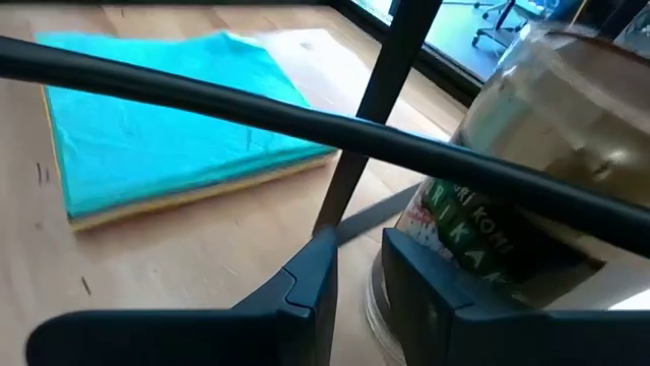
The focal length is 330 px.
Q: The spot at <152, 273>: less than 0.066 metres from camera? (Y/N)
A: N
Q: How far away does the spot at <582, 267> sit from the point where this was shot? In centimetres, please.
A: Looks like 7.1 centimetres.
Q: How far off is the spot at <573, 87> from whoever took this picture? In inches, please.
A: That's 2.6 inches.
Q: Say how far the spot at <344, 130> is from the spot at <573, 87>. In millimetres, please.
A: Close to 47 millimetres.
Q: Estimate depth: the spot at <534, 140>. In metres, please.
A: It's roughly 0.071 metres from the lens.
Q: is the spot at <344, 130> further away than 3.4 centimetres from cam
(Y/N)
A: Y
